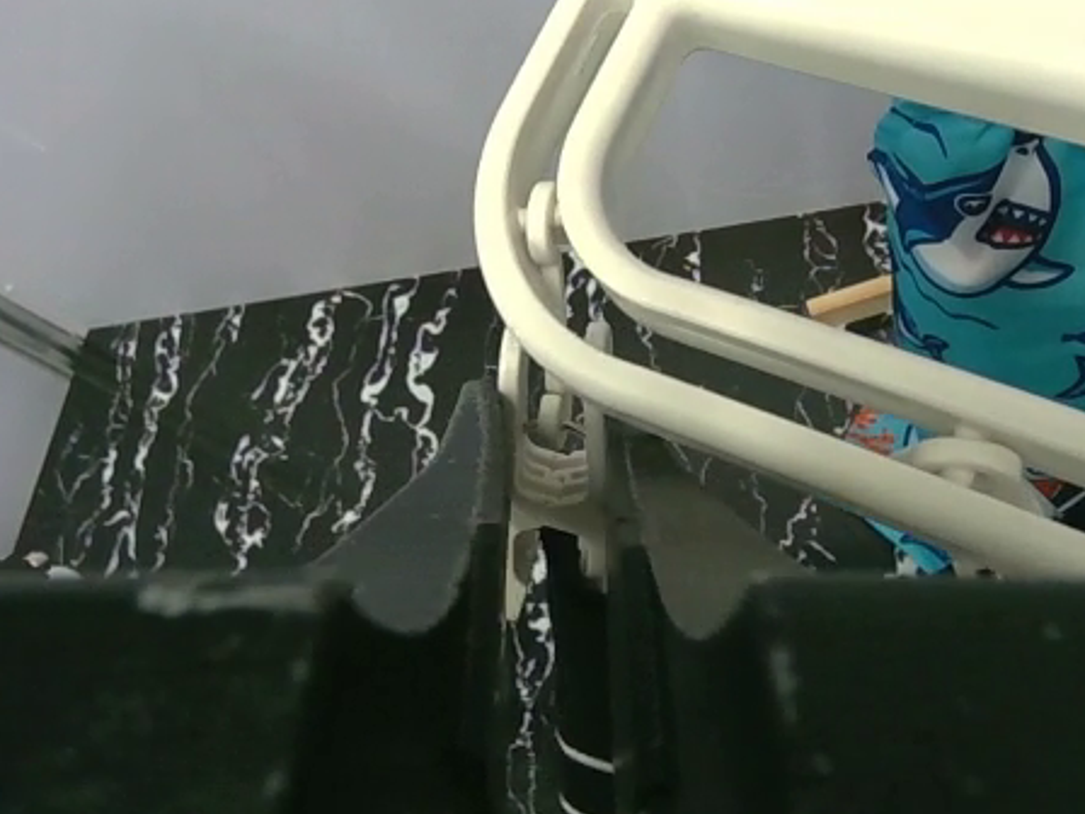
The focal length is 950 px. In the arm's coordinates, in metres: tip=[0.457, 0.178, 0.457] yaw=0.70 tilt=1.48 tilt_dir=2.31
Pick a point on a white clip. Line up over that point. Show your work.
White clip: pixel (546, 434)
Going straight down, the gripper lands at: (885, 770)
Offset right in the image: about 0.003 m
Offset up in the image: about -0.010 m, ignoring height (the point only appears above the landing spot because of the viewpoint)
Image right, in the arm's axes = (cos(yaw), sin(yaw)) = (cos(0.70), sin(0.70)) = (0.765, 0.644)
Image up, in the arm's axes = (-sin(yaw), cos(yaw)) = (-0.644, 0.765)
Move = offset right * image right + offset up * image up = 0.003 * (0.765, 0.644) + (-0.010) * (-0.644, 0.765) = (0.009, -0.006) m
Goal = tip + move = (0.457, 0.178) + (0.009, -0.006) = (0.466, 0.172) m
Distance to move = sqrt(0.009^2 + (-0.006)^2) = 0.011 m
Already lined up (within 0.02 m)? 0.011 < 0.02, so yes
